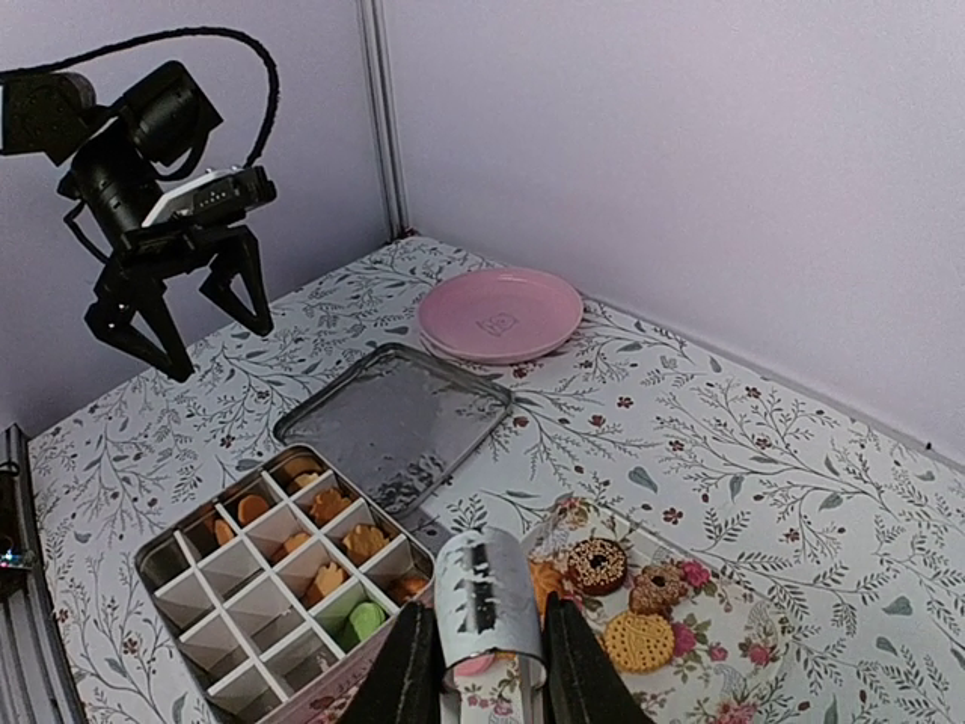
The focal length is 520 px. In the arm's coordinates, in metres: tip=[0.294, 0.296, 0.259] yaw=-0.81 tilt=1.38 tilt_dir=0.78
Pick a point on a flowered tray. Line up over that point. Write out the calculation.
Flowered tray: at (732, 634)
Spot straight below the gripper: (491, 621)
Offset right in the image ≈ 0.154 m
Offset up in the image ≈ 0.081 m (measured in the arm's xy plane; from this camera angle, the point appears below the landing spot)
Image right, in the arm's axes = (cos(yaw), sin(yaw)) = (cos(-0.81), sin(-0.81)) = (0.689, -0.724)
Image up, in the arm's axes = (-sin(yaw), cos(yaw)) = (0.724, 0.689)
Move = offset right × image right + offset up × image up = 0.154 × (0.689, -0.724) + 0.081 × (0.724, 0.689) = (0.165, -0.056) m
Target = tip + move = (0.294, 0.296) + (0.165, -0.056) = (0.459, 0.240) m
Distance to move = √(0.165² + (-0.056)²) = 0.174 m
Lined up before the move (within 0.02 m)? 0.174 ≥ 0.02, so no
